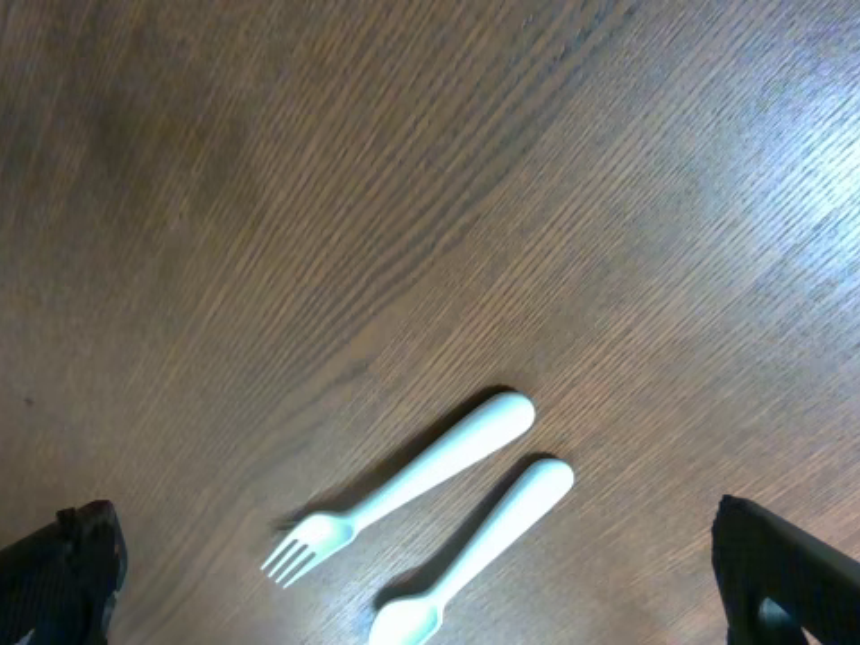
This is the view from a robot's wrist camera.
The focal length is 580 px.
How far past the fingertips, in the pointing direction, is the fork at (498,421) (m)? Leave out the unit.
0.134
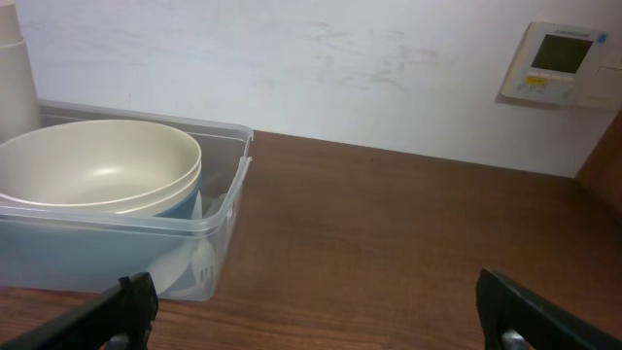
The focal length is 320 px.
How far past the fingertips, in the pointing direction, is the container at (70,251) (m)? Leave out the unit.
0.114
